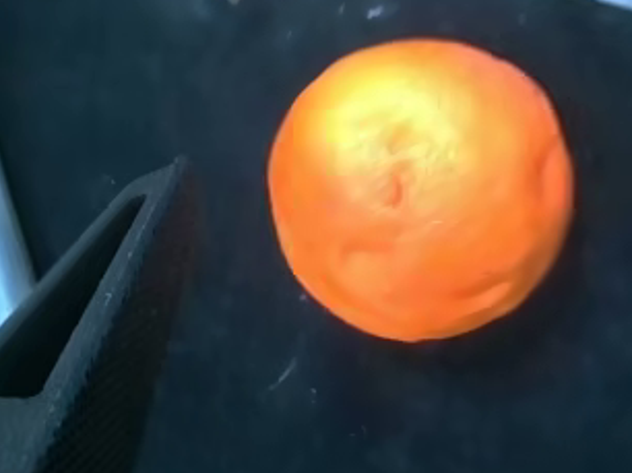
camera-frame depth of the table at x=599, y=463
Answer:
Somewhere near 19.7 cm.
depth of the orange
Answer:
Somewhere near 13.3 cm.
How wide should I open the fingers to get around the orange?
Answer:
Somewhere near 6.7 cm.
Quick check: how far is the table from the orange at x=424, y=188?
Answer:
11.5 cm or so.
